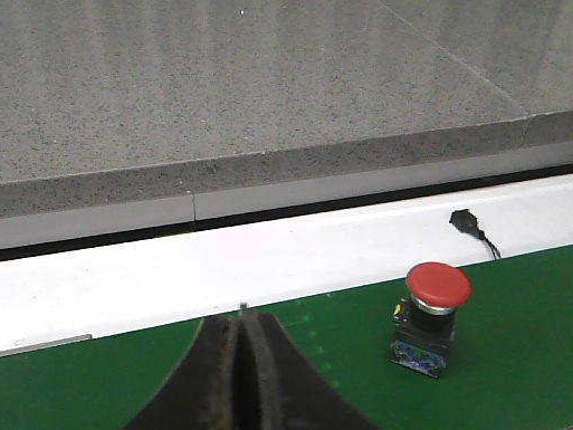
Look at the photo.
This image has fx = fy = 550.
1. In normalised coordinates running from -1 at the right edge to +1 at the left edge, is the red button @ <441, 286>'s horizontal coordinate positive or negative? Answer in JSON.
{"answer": "negative"}
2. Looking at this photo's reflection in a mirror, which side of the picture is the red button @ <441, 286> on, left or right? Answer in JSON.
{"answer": "left"}
